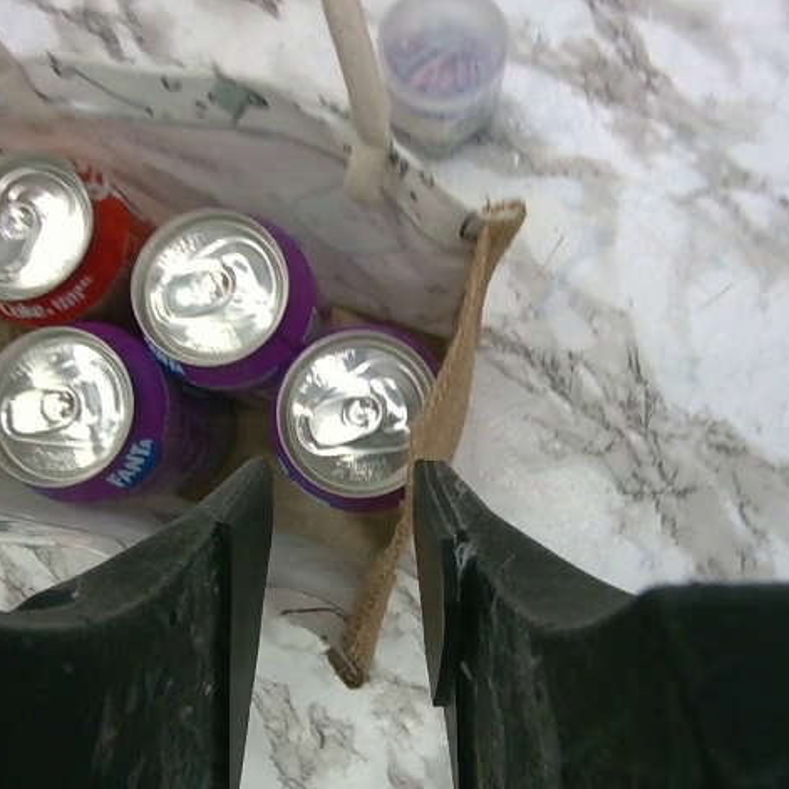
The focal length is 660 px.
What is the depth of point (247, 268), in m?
0.223
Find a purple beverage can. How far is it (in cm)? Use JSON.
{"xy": [354, 394], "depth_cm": 21.5}
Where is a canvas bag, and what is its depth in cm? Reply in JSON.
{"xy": [186, 139], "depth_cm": 22.6}
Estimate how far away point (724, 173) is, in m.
0.333
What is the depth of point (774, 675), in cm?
3.2
